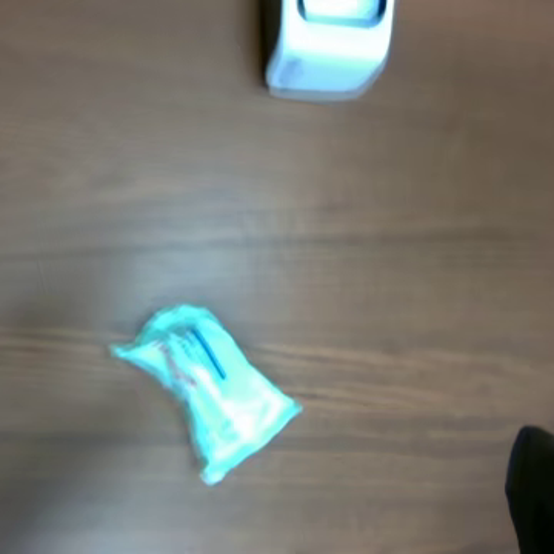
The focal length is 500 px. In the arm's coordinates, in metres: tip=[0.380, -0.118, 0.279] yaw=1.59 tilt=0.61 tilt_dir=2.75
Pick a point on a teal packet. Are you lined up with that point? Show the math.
Teal packet: at (183, 348)
Spot straight below the gripper: (130, 358)
Error right in the image ≈ 0.034 m
Error up in the image ≈ 0.009 m
Image right, in the arm's axes = (cos(yaw), sin(yaw)) = (cos(1.59), sin(1.59)) = (-0.019, 1.000)
Image up, in the arm's axes = (-sin(yaw), cos(yaw)) = (-1.000, -0.019)
Move = error right × image right + error up × image up = 0.034 × (-0.019, 1.000) + 0.009 × (-1.000, -0.019) = (-0.010, 0.034) m
Target = tip + move = (0.380, -0.118) + (-0.010, 0.034) = (0.370, -0.084) m
Length of the move = √((-0.010)² + 0.034²) = 0.035 m
Lined up (within 0.02 m)? 0.035 ≥ 0.02, so no
